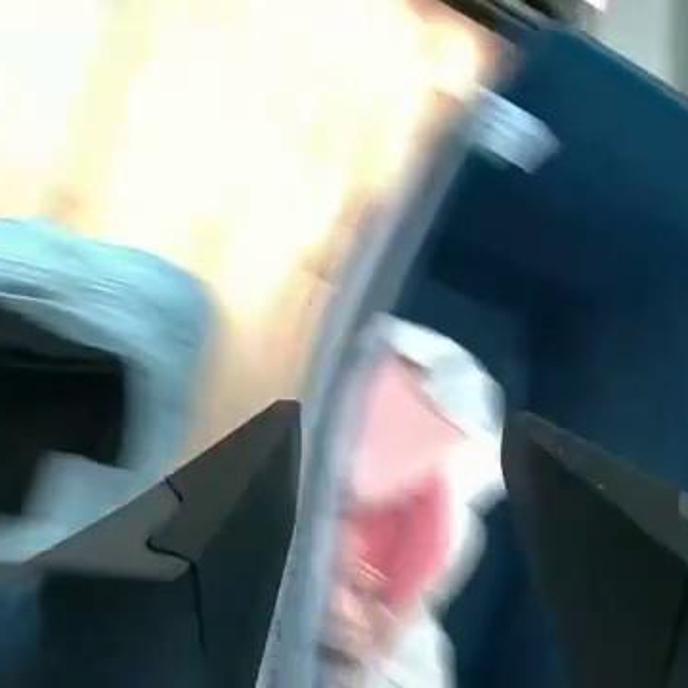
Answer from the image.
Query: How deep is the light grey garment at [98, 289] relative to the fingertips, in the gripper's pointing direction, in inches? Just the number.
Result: 10.8
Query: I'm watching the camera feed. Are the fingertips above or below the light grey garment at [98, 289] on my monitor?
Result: below
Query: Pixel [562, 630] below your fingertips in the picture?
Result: yes
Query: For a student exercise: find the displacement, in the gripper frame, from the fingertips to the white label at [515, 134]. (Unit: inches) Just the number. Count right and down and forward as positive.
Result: 3.5, -1.8, 10.8
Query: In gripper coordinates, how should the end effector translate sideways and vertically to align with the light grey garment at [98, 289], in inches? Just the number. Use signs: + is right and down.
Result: -6.3, 1.8
